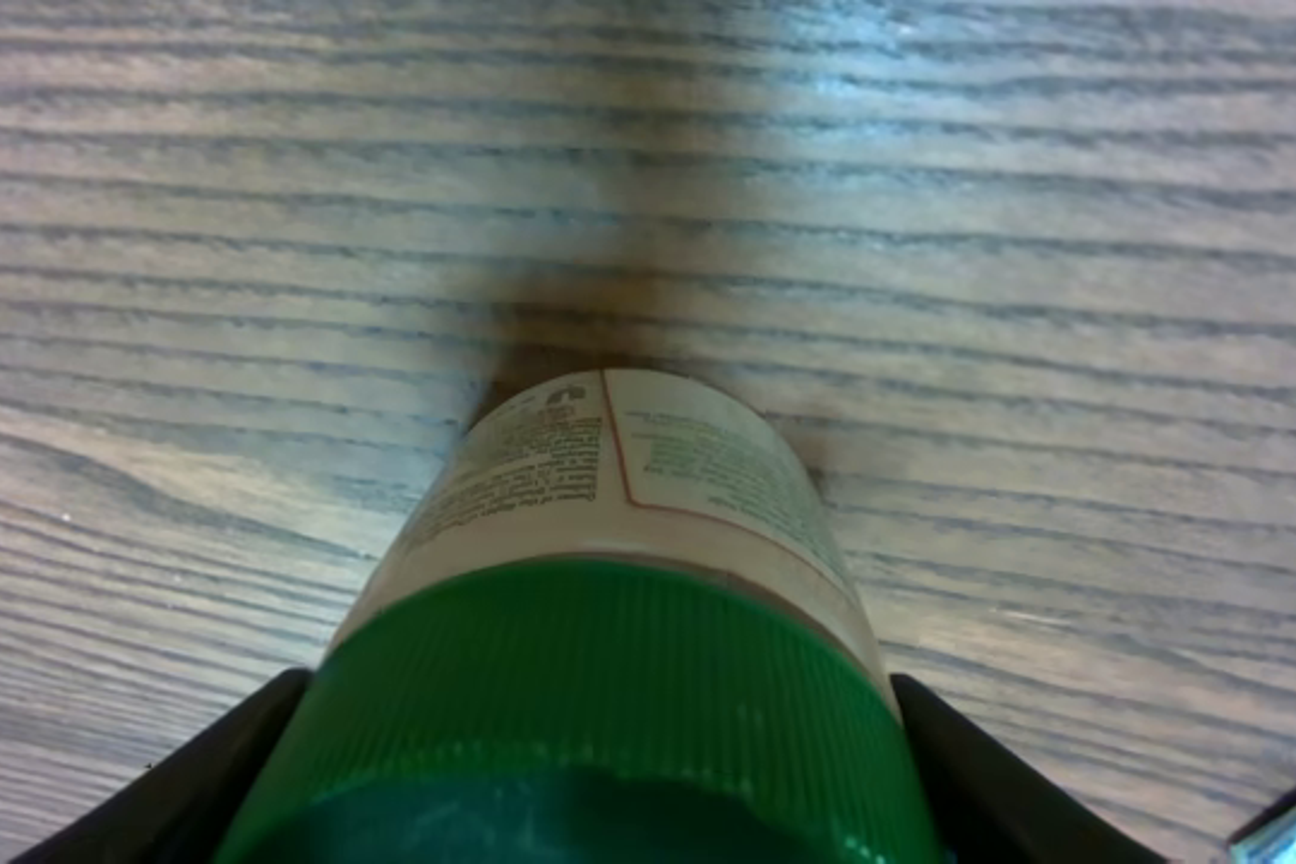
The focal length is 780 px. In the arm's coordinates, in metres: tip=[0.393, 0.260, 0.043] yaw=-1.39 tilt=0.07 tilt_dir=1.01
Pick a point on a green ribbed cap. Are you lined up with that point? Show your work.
Green ribbed cap: at (591, 697)
Where the gripper would land: (620, 525)
Error right in the picture ≈ 0.001 m
Error up in the picture ≈ 0.025 m (measured in the arm's xy plane; from this camera angle, the point appears below the landing spot)
Picture right, in the arm's axes = (cos(yaw), sin(yaw)) = (cos(-1.39), sin(-1.39)) = (0.180, -0.984)
Picture up, in the arm's axes = (-sin(yaw), cos(yaw)) = (0.984, 0.180)
Move = error right × picture right + error up × picture up = 0.001 × (0.180, -0.984) + 0.025 × (0.984, 0.180) = (0.025, 0.004) m
Target = tip + move = (0.393, 0.260) + (0.025, 0.004) = (0.418, 0.264) m
Distance to move = √(0.025² + 0.004²) = 0.025 m
Lined up (within 0.02 m)? 0.025 ≥ 0.02, so no
